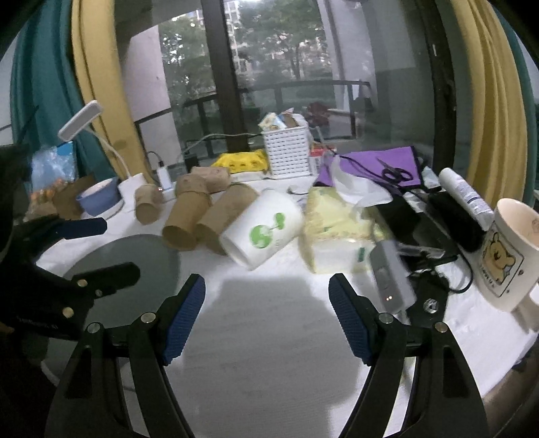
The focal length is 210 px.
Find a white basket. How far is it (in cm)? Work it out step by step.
Position in the image: (287, 146)
Edge pixels: (267, 156), (309, 150)
Size in the image = √((309 − 267)² + (156 − 150)²) = 42 px
Physical size ≈ 9.4 cm
Distance from the camera = focal length × physical size / size in the image = 210 × 9.4 / 42 = 47.0 cm
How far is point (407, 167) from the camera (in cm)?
32.2
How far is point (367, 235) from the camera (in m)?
0.18
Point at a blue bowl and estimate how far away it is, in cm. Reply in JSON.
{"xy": [96, 199], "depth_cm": 44.6}
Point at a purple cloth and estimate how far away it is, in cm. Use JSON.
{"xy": [403, 157], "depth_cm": 34.5}
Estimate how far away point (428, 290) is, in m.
0.14
